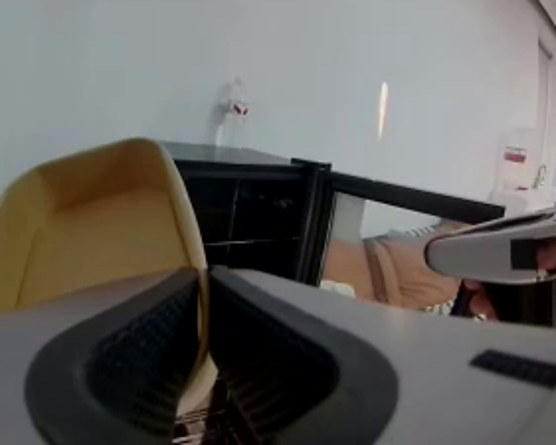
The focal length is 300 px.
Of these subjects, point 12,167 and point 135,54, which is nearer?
point 12,167

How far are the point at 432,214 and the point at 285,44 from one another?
2.415ft

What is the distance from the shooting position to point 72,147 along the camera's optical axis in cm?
66.6

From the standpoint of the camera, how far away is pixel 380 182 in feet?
2.037

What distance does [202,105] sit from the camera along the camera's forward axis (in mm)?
842

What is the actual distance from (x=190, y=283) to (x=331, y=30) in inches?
47.59

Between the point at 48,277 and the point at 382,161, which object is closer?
the point at 48,277

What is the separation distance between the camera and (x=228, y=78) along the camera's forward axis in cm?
85.5

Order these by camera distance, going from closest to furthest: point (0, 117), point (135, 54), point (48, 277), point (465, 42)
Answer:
point (48, 277)
point (0, 117)
point (135, 54)
point (465, 42)

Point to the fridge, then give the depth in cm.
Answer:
(250,206), 83.1 cm

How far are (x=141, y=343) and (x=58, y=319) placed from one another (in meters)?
0.024

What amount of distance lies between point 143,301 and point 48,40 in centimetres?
83.5

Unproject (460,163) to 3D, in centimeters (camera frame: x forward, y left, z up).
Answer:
(188.4, -118.8, 31.3)

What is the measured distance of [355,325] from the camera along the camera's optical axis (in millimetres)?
84

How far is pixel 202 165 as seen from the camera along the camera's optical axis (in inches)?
21.62

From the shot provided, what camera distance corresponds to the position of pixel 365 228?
1.458m

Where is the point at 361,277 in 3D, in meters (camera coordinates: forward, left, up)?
(1.255, -0.327, -0.223)

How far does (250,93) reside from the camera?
918mm
